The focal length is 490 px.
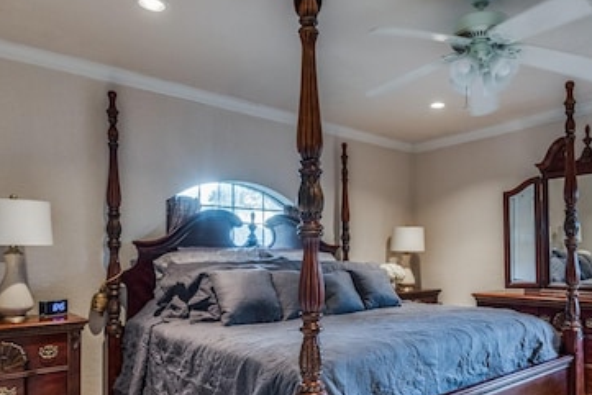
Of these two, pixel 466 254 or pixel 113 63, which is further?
pixel 466 254

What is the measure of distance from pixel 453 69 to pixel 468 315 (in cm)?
145

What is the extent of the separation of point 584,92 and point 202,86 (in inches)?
120

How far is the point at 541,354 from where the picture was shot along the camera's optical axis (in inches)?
107

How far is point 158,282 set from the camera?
360 cm

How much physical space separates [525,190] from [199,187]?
298 centimetres

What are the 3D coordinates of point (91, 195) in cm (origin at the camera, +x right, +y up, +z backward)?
(-137, -1, -368)

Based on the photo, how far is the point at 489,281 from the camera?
186 inches

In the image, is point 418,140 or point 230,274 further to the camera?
point 418,140

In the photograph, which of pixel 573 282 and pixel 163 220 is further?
pixel 163 220

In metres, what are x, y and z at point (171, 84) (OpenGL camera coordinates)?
(-0.90, 0.83, -4.04)

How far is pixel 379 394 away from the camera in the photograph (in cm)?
195

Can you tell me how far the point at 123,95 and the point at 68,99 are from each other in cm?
36

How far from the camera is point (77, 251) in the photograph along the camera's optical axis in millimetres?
3579

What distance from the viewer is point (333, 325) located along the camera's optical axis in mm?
2748

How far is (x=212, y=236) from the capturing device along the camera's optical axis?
13.2ft

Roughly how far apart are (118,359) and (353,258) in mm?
2395

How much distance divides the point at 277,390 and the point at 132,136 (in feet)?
8.46

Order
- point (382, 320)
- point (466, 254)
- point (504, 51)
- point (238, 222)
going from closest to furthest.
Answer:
point (504, 51), point (382, 320), point (238, 222), point (466, 254)

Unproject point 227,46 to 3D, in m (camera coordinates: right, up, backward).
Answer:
(-0.40, 0.92, -3.30)

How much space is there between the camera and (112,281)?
3.55 metres

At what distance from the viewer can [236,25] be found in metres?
3.00

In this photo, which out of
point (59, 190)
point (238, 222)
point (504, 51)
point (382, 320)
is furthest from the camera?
point (238, 222)
